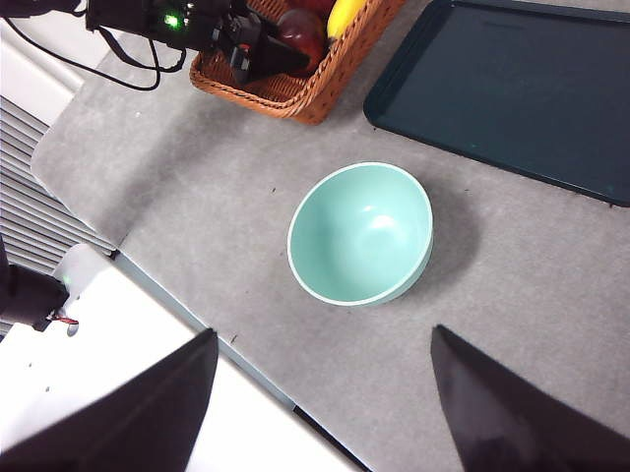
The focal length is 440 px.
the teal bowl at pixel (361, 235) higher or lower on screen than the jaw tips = higher
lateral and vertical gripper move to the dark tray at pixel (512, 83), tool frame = 166 millimeters to the right, 55 millimeters up
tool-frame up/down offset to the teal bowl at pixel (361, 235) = 70 millimeters down
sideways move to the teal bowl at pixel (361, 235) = 34 millimeters to the right
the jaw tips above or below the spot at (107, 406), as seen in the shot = above
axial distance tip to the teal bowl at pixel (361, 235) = 260 millimeters
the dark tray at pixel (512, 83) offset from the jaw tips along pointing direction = 309 millimeters
